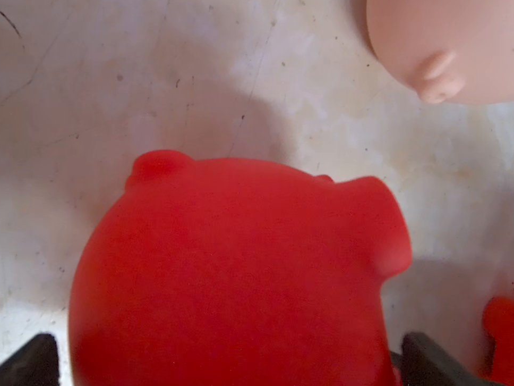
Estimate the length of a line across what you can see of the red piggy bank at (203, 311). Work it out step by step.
Physical size ≈ 7.6 cm
Edge pixels: (69, 311), (382, 311)
Apparent size = 382 − 69 = 313 px
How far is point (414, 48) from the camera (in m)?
0.16
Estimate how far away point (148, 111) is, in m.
0.16
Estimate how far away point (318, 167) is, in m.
0.20
